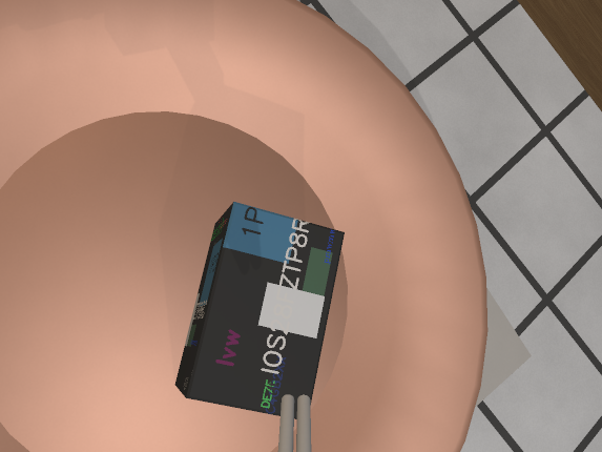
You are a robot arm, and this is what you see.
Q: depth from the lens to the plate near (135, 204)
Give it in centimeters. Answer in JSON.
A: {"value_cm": 22.2}
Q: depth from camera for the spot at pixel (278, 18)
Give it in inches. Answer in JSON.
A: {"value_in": 9.2}
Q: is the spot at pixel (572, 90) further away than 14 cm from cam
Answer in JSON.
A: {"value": true}
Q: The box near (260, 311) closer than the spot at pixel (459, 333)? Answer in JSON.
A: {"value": true}
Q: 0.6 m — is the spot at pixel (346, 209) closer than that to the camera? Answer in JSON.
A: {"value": true}
